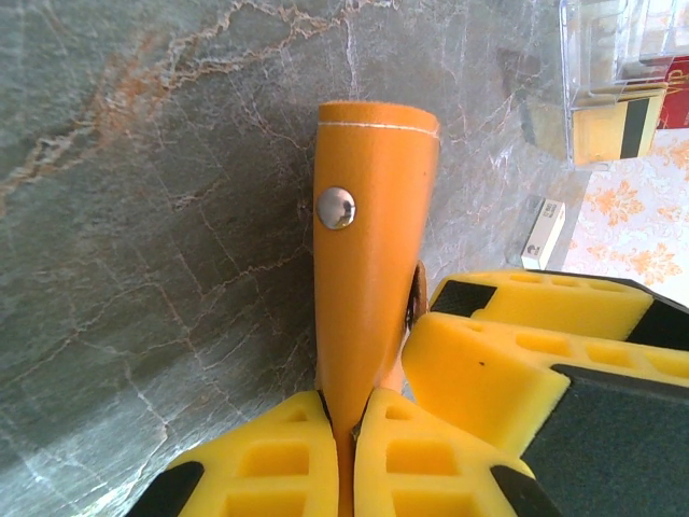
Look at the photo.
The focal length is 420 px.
So which is further, the silver snap at (336, 207) or the surface at (661, 209)? -> the surface at (661, 209)
Is the surface at (174, 391) nearer to the camera than the card holder at (370, 280), or the other way round? -> the card holder at (370, 280)
Looking at this photo, what's the depth of the surface at (153, 143)? (in centimeters) -> approximately 7.8 cm
What depth would a depth sensor at the camera report for the surface at (134, 489)? (in centimeters) -> approximately 9.9 cm
What's farther from the viewpoint: the surface at (307, 288) or the surface at (155, 221)? -> the surface at (307, 288)
If I drew a straight line from the card holder at (370, 280) to the silver snap at (336, 207), how long would it be? (in centimeters) -> approximately 1.4 cm
Say the depth of the surface at (329, 167). (in centimeters) -> approximately 7.0 cm
